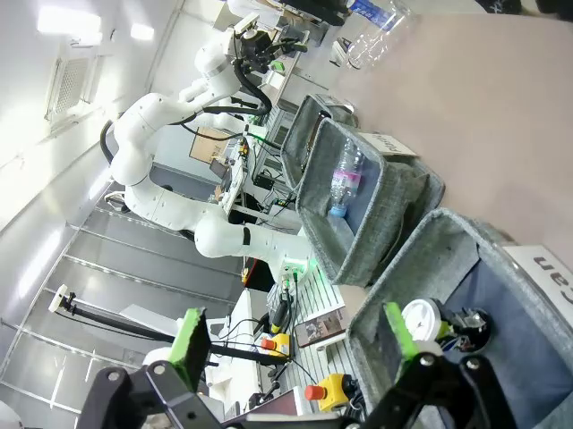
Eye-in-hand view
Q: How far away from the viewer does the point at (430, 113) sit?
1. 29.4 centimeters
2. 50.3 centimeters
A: 2.
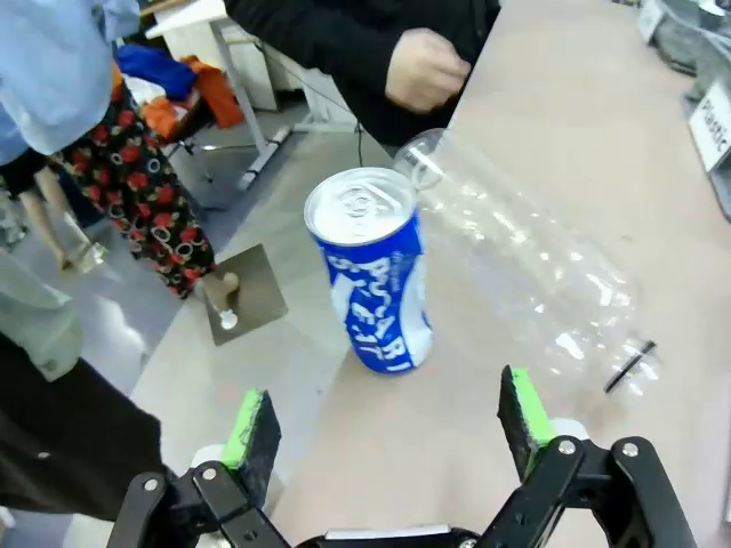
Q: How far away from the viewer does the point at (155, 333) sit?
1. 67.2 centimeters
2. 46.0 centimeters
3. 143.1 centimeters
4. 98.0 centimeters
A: 3.
